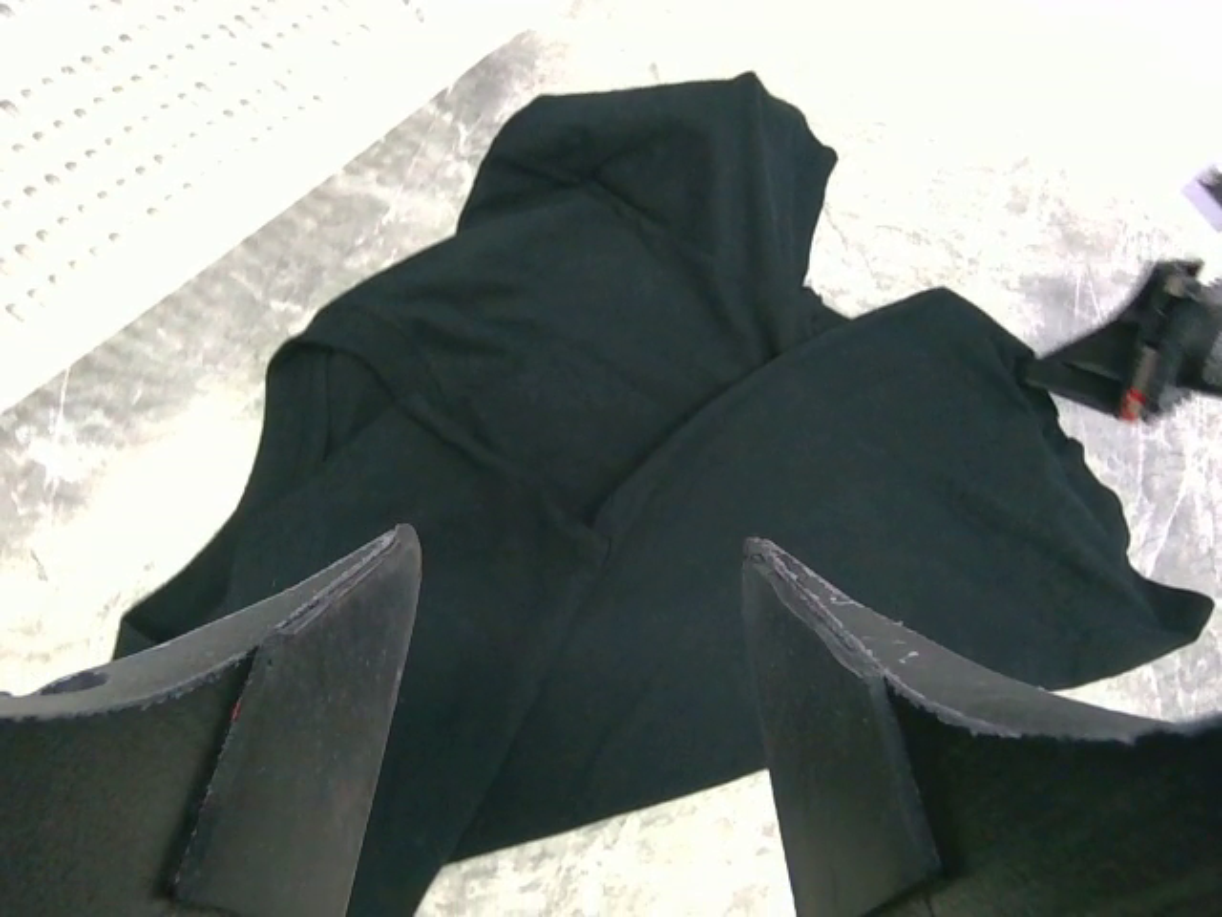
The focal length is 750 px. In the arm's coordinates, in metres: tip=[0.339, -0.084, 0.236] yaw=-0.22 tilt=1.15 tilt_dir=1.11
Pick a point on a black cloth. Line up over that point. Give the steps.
Black cloth: pixel (596, 390)
Where the gripper would land: (375, 590)
Gap right in the picture ≈ 0.108 m
Gap up in the picture ≈ 0.111 m
Picture right, in the arm's axes = (cos(yaw), sin(yaw)) = (cos(-0.22), sin(-0.22)) = (0.976, -0.218)
Picture up, in the arm's axes = (-sin(yaw), cos(yaw)) = (0.218, 0.976)
Move = gap right * picture right + gap up * picture up = 0.108 * (0.976, -0.218) + 0.111 * (0.218, 0.976) = (0.130, 0.085) m
Goal = tip + move = (0.339, -0.084) + (0.130, 0.085) = (0.469, 0.001) m
Distance to move = sqrt(0.130^2 + 0.085^2) = 0.155 m
Lined up to begin with (within 0.02 m)? 0.155 >= 0.02, so no
